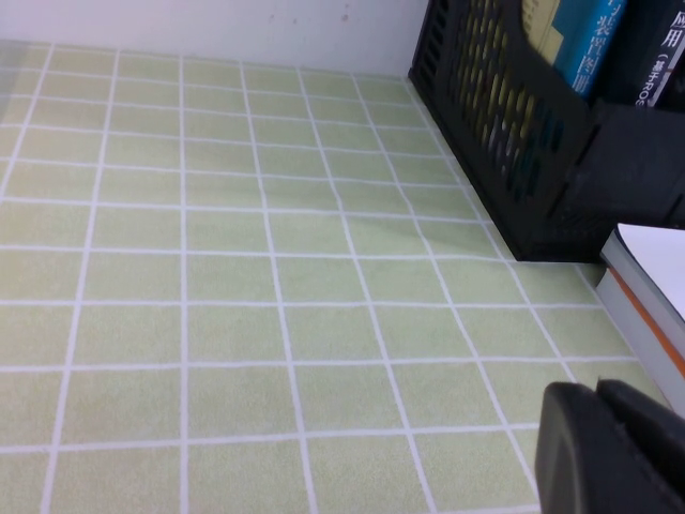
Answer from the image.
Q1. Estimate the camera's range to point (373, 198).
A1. Somewhere near 43.9 cm.

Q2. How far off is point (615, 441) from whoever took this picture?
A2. Its depth is about 9.0 cm.

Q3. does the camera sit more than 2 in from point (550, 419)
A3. Yes.

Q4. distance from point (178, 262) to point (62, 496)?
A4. Estimated: 14.1 cm.

